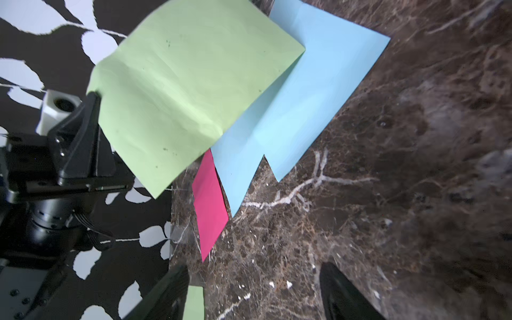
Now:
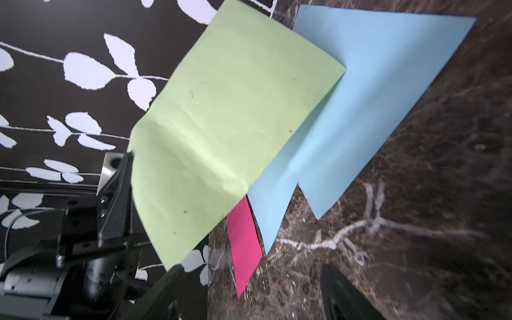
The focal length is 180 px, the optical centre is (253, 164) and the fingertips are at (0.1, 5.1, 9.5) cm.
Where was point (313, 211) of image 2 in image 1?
[275, 175]
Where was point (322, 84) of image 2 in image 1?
[285, 59]
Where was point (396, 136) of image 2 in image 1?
[339, 116]
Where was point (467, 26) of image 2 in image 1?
[386, 42]
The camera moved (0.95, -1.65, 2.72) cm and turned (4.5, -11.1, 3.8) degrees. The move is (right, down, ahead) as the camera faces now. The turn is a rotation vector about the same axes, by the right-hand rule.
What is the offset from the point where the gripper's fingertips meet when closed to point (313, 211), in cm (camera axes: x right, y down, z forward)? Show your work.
Same point in image 1: (275, 175)
Lens distortion: small, but non-square pixels can throw off triangulation
Estimated depth ≈ 17.8 cm
Right of the camera ≈ 6.0 cm
Down from the camera ≈ 4.3 cm
Offset = (right, down, depth) - fingertips = (6.0, 4.3, 17.8) - (0.1, 5.1, 9.5) = (5.9, -0.8, 8.3) cm
Between the fingers? no
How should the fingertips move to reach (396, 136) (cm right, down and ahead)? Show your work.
Same point in image 1: (339, 116)
Lens distortion: small, but non-square pixels can throw off triangulation
Estimated depth ≈ 11.5 cm
Right of the camera ≈ 9.2 cm
Down from the camera ≈ -1.6 cm
Offset = (right, down, depth) - fingertips = (9.2, -1.6, 11.5) - (0.1, 5.1, 9.5) = (9.1, -6.7, 2.0) cm
Between the fingers? no
